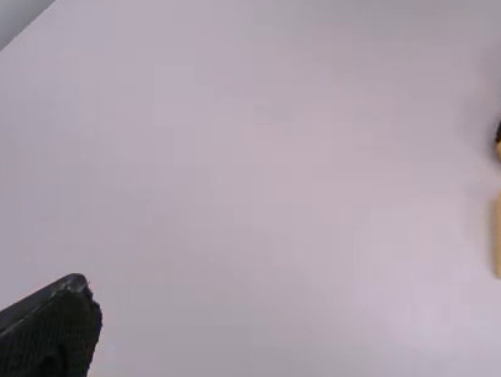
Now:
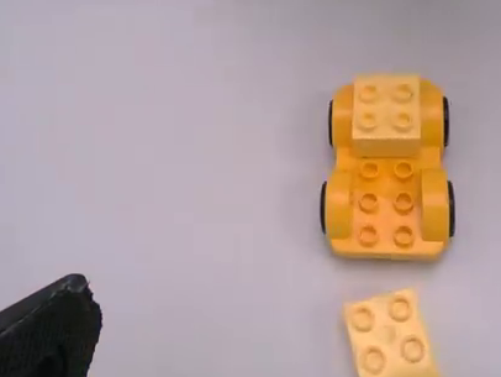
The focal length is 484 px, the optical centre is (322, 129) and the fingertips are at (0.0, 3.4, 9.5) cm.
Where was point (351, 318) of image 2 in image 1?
out of view
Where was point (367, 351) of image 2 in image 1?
out of view
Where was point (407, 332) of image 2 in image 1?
out of view
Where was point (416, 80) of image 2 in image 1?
out of view
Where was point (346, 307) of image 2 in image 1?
out of view
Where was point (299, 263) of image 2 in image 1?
[467, 156]
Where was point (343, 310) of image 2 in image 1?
out of view
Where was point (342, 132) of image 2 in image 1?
out of view
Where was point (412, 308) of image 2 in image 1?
out of view
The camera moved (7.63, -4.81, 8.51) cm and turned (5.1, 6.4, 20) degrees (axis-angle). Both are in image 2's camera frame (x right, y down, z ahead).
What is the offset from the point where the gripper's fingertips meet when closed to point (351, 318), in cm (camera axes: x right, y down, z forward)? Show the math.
Match in image 1: out of view, so can't triangulate
Depth by eye: about 20.0 cm
Right of the camera = (x - centre x) * depth / focal length = (351 - 322) * 20.0 / 484 = 1.2 cm
Down from the camera = (y - centre y) * depth / focal length = (318 - 129) * 20.0 / 484 = 7.8 cm
Offset = (right, down, depth) - fingertips = (1.2, 7.8, 20.0) - (0.0, 3.4, 9.5) = (1.2, 4.4, 10.5) cm
If I closed now, would that point be between the fingertips? no
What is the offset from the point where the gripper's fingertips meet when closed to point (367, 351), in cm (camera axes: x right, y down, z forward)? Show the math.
Match in image 1: out of view, so can't triangulate
Depth by eye: about 19.3 cm
Right of the camera = (x - centre x) * depth / focal length = (367 - 322) * 19.3 / 484 = 1.8 cm
Down from the camera = (y - centre y) * depth / focal length = (351 - 129) * 19.3 / 484 = 8.9 cm
Offset = (right, down, depth) - fingertips = (1.8, 8.9, 19.3) - (0.0, 3.4, 9.5) = (1.8, 5.5, 9.8) cm
If I closed now, would that point be between the fingertips? no
